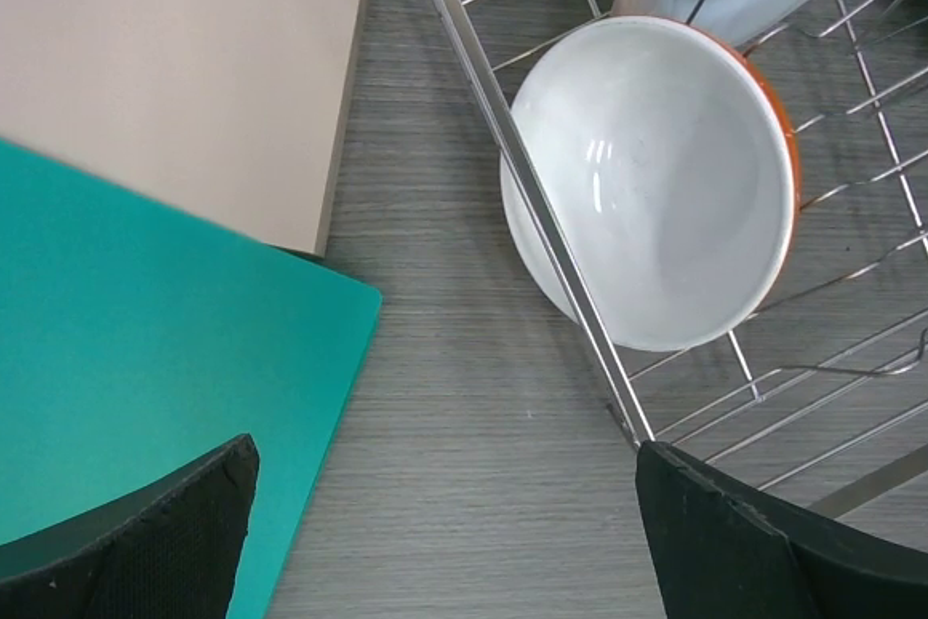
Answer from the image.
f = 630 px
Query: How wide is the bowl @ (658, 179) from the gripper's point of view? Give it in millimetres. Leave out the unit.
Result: 85
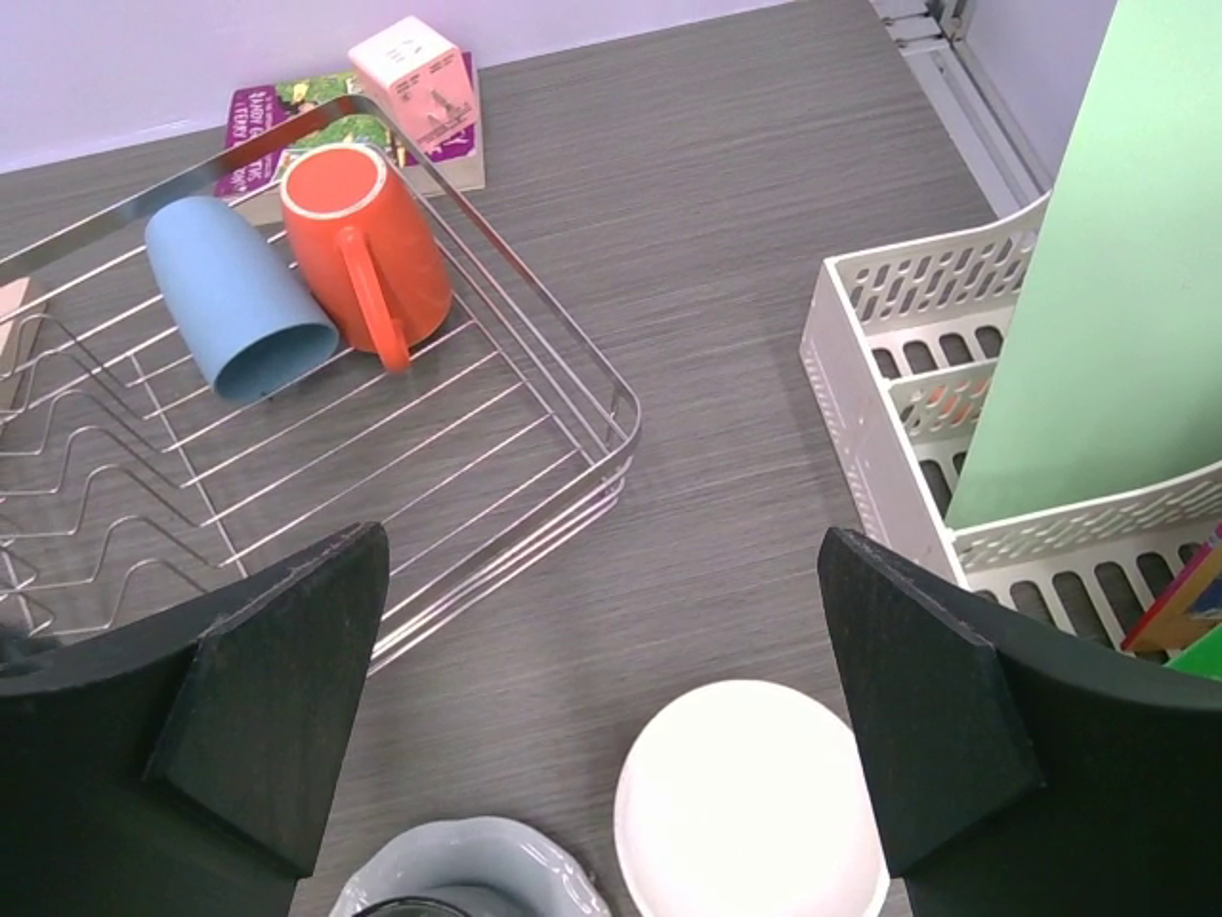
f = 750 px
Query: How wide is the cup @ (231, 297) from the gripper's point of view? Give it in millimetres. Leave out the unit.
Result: 70
